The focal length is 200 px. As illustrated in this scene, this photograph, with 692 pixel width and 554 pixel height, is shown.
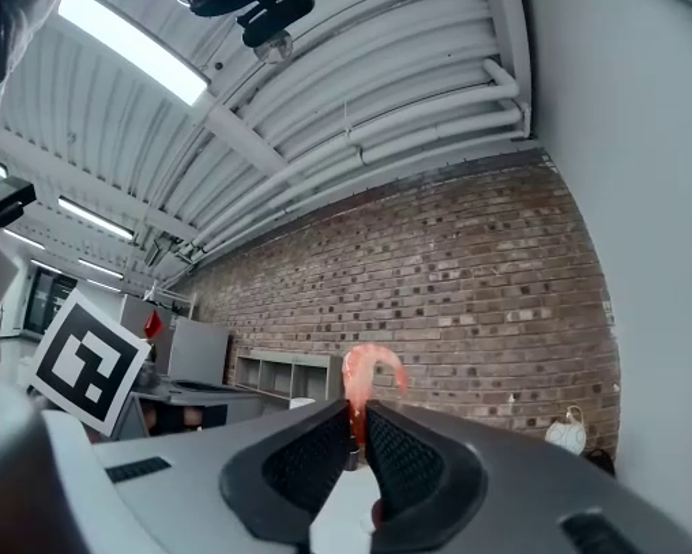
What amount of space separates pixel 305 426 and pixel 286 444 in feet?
0.049

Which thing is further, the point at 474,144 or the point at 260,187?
the point at 260,187

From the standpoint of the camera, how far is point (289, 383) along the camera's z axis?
121.4 centimetres

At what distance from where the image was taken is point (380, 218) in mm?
1351

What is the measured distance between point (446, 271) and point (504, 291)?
30.2cm

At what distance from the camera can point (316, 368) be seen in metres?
1.160

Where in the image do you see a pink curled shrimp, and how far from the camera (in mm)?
(361, 370), 112 mm

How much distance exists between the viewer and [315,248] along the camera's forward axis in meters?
1.584

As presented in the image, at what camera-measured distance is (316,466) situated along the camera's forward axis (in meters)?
0.067

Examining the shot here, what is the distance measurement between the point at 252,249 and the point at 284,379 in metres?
1.456

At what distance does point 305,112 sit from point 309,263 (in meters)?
1.123

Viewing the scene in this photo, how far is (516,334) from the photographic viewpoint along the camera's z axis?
707 mm

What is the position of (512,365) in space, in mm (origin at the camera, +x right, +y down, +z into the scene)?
(706, 358, 669)

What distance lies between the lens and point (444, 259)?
101.7 centimetres

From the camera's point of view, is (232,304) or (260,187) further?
(232,304)

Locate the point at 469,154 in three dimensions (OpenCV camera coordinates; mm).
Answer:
(792, -832, 1154)

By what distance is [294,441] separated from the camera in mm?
59

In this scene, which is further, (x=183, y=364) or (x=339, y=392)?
(x=183, y=364)
